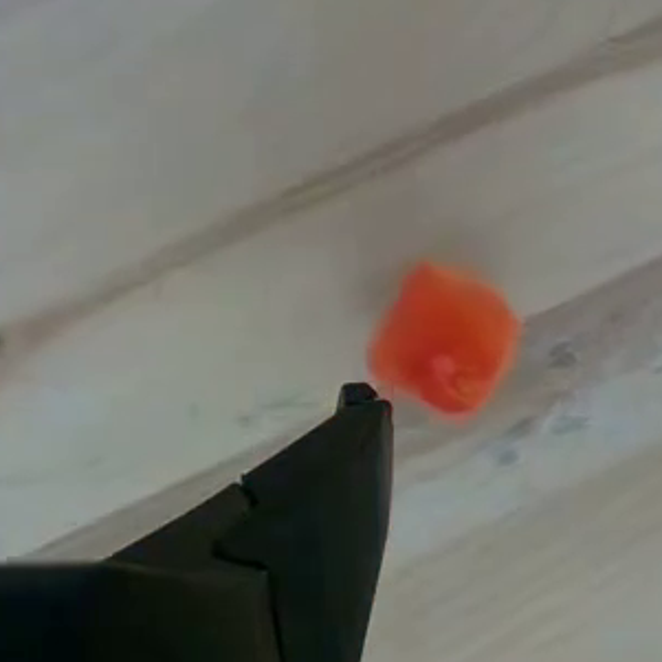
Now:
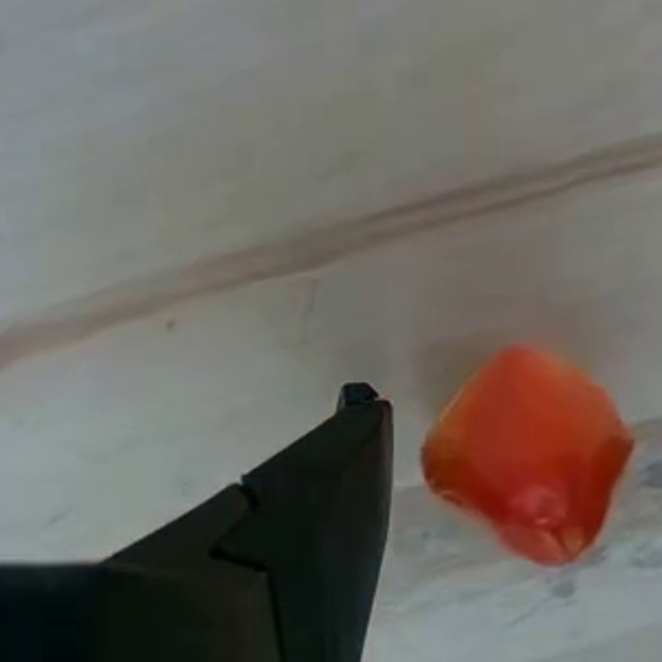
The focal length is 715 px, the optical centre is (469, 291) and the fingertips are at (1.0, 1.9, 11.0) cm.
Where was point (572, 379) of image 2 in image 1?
[476, 283]
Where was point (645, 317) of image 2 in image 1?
[530, 229]
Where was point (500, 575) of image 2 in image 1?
[455, 453]
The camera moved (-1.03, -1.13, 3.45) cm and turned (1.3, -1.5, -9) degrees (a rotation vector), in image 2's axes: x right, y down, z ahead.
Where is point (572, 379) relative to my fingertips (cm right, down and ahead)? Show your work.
Match in image 1: (476, 283)
Lens distortion: small
Without the rotation = (476, 283) rotated by (-1.3, 1.5, 9) degrees = (495, 302)
Shift in x = 495 - 572 = -77 px
Pixels from centre = 495 - 469 = 26 px
Depth = (focal length * move right - pixels from centre * move ahead) / shift = (715 * (-1.03) - 26 * 3.45) / (-77) = (-736.45 - 89.7) / (-77) = -826.15 / (-77) = 10.7 cm
Right of the camera = (x - centre x) * depth / focal length = (572 - 469) * 10.7 / 715 = 1.5 cm
Down from the camera = (y - centre y) * depth / focal length = (379 - 291) * 10.7 / 715 = 1.3 cm
From the fingertips = (right, down, depth) - fingertips = (1.5, 1.3, 10.7) - (1.0, 1.9, 11.0) = (0.5, -0.6, -0.3) cm
Between the fingers? yes
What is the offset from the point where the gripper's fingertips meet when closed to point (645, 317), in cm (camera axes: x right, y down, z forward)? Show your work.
Match in image 1: (530, 229)
Lens distortion: small
Without the rotation = (530, 229) rotated by (-1.3, 1.5, 9) degrees = (556, 257)
Shift in x = 556 - 645 = -89 px
Pixels from centre = 556 - 469 = 87 px
Depth = (focal length * move right - pixels from centre * move ahead) / shift = (715 * (-1.03) - 87 * 3.45) / (-89) = (-736.45 - 300.15) / (-89) = -1036.6 / (-89) = 11.6 cm
Right of the camera = (x - centre x) * depth / focal length = (645 - 469) * 11.6 / 715 = 2.9 cm
Down from the camera = (y - centre y) * depth / focal length = (317 - 291) * 11.6 / 715 = 0.4 cm
From the fingertips = (right, down, depth) - fingertips = (2.9, 0.4, 11.6) - (1.0, 1.9, 11.0) = (1.9, -1.5, 0.6) cm
Between the fingers? maybe
